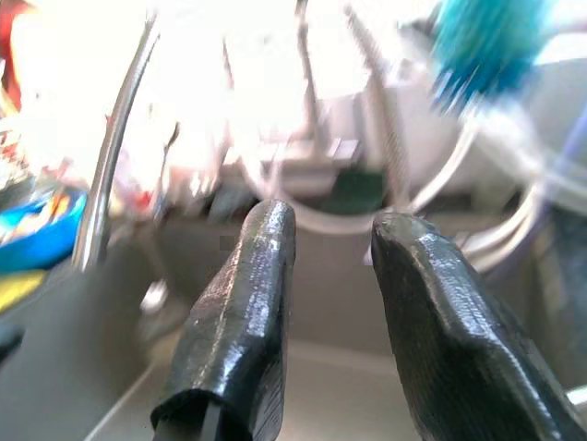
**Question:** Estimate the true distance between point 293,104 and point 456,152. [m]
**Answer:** 0.193 m

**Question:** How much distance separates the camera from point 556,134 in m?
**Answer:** 0.321 m

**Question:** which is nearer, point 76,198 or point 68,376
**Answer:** Point 68,376

